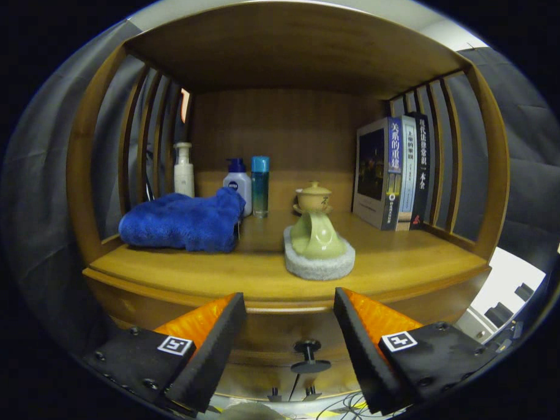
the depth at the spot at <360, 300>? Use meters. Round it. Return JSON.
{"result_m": 0.12}

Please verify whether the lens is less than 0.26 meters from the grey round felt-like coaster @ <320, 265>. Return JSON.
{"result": true}

